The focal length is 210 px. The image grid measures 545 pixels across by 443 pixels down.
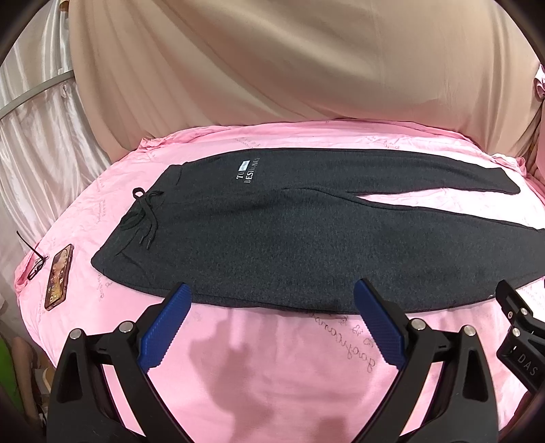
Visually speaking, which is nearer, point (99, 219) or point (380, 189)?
point (380, 189)

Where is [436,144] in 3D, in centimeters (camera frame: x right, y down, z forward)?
(47.3, -22.5, 43.4)

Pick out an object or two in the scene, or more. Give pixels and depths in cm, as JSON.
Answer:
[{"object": "pink sheet", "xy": [273, 375], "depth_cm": 17.2}]

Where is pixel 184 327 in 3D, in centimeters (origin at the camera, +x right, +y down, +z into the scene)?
(-10.7, 12.8, 22.0)

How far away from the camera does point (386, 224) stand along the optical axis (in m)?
0.275

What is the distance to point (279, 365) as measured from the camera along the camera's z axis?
0.178 metres

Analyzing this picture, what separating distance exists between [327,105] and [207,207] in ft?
1.347

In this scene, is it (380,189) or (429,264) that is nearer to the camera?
(429,264)

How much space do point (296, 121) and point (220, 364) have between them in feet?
1.971

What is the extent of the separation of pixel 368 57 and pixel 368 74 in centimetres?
4.6

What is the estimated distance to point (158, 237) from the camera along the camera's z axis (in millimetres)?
332

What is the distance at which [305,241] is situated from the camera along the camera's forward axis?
11.14 inches

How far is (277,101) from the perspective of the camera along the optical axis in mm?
515

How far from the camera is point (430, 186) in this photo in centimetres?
31.9

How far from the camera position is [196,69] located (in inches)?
17.47

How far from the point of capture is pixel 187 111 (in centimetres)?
58.2

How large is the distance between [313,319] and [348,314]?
3.9 centimetres

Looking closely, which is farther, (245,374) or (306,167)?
(306,167)
